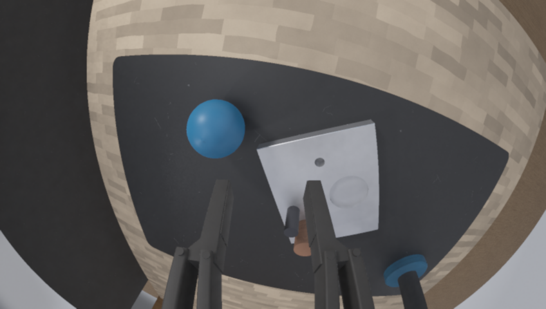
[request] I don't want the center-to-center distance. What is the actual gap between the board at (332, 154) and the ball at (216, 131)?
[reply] about 0.7 inches
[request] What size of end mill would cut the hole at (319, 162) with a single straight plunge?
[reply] about 0.4 inches
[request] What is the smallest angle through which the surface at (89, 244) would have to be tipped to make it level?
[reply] about 90°
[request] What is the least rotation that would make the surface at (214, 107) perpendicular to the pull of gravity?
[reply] about 62°
